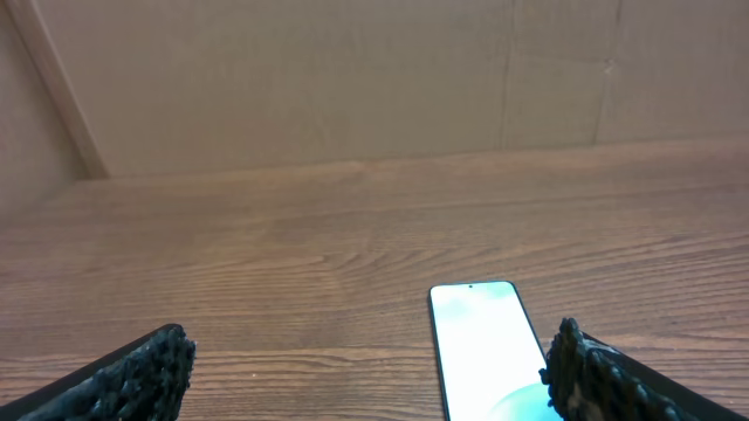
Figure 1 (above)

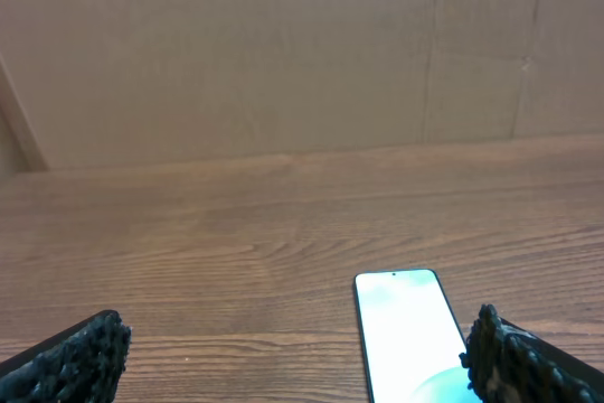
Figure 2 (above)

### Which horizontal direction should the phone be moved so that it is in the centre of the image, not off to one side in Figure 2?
left

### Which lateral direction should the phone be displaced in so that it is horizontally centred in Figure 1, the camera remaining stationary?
left

